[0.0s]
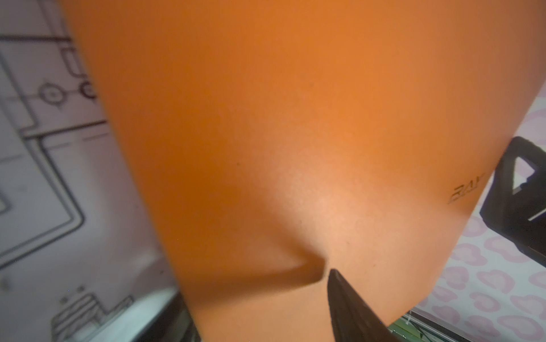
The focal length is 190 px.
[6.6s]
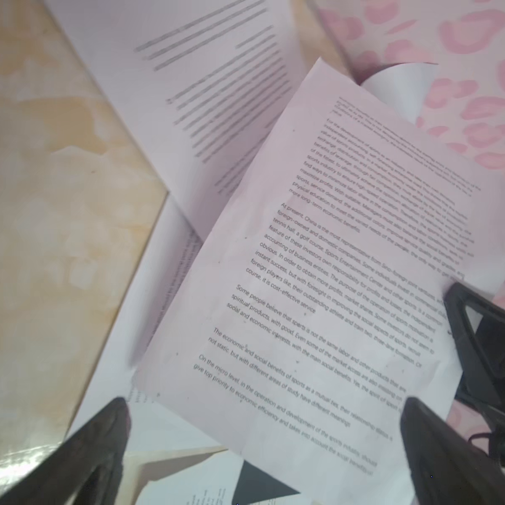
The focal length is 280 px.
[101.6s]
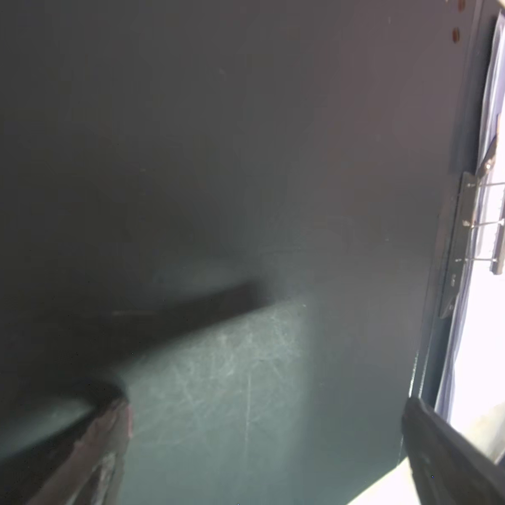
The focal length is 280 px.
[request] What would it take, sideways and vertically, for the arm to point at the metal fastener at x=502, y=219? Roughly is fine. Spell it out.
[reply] Right one hundred sixty-nine millimetres, then up nineteen millimetres.
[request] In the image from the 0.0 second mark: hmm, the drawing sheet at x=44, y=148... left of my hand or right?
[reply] Left.
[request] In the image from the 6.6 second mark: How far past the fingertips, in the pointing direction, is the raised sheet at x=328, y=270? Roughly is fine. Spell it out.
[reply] One hundred eighteen millimetres.
